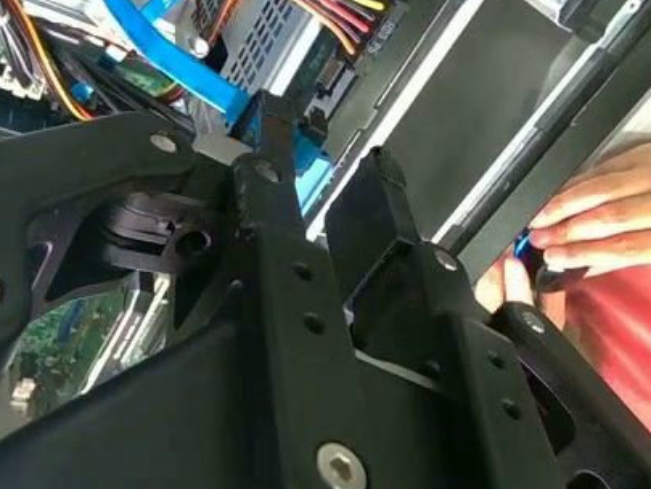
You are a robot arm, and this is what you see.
[request] Is it the surface at x=621, y=12 or the surface at x=137, y=55 that's closer to the camera? Format: JSON
[reply] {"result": "surface at x=621, y=12"}
[request] Give me the range from the camera to the surface at x=122, y=164. Give it in centimetres. Format: JSON
[reply] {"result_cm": 9.5}
[request] What's the difference between how far the surface at x=393, y=251 is and how far the surface at x=458, y=393 is from the camera? Give it in centimetres. Format: JSON
[reply] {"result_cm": 4.3}
[request] please estimate depth for the surface at x=455, y=401
Give it in centimetres. Format: JSON
[reply] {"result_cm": 8.9}
[request] Give me the depth of the surface at x=36, y=73. Give it in centimetres. Format: JSON
[reply] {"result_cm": 25.8}
[request] Report the point-to-point distance between the surface at x=122, y=164 and the surface at x=458, y=393. Give it in centimetres. Format: JSON
[reply] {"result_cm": 5.9}
[request] what is distance between the surface at x=393, y=251 and the surface at x=137, y=55
Give it in centimetres. Format: JSON
[reply] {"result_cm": 18.5}
